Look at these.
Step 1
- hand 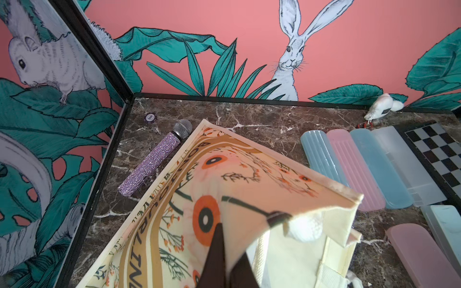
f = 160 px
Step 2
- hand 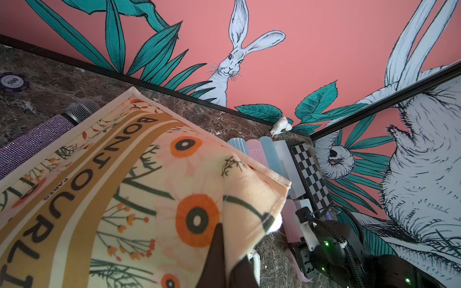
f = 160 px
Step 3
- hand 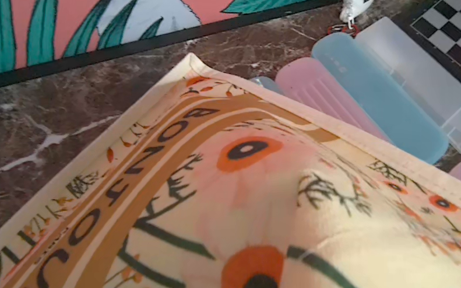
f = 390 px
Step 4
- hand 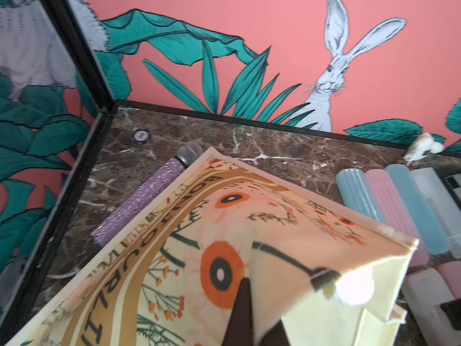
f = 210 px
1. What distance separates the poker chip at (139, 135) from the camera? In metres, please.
0.510 m
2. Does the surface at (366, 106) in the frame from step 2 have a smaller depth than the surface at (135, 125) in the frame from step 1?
No
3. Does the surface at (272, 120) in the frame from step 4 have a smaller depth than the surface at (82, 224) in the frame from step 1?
No
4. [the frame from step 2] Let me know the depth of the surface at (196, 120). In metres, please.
0.500 m
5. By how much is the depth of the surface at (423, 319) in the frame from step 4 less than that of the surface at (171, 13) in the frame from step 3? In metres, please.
0.198 m
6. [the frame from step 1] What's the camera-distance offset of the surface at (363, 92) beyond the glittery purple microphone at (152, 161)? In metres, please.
0.129 m
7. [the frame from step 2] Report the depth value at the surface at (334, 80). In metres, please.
0.573 m
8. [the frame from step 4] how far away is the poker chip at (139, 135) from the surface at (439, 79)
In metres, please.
0.706 m
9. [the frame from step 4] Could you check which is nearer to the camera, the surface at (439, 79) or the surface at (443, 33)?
The surface at (443, 33)
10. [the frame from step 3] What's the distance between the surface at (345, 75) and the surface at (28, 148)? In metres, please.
0.385 m
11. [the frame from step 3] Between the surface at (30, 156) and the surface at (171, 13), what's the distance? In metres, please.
0.245 m
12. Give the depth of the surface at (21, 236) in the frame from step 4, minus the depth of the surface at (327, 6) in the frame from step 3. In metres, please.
-0.206 m
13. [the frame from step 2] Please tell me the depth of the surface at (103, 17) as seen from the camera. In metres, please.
0.330 m
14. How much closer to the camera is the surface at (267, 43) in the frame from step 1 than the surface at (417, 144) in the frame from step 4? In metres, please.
0.099 m
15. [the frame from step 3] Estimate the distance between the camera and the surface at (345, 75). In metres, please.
0.511 m
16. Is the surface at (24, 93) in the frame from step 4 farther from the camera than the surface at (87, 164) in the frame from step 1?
No
